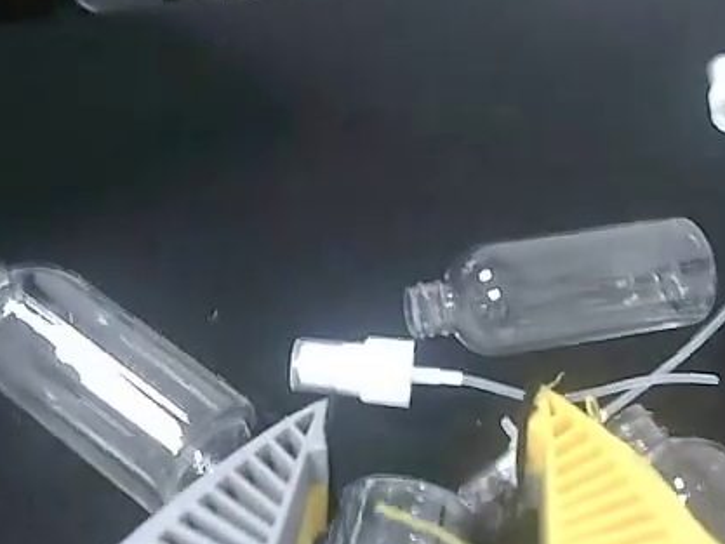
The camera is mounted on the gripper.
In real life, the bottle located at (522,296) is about 12 cm long.
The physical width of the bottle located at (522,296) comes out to 4 cm.
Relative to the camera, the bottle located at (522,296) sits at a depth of 28 cm.
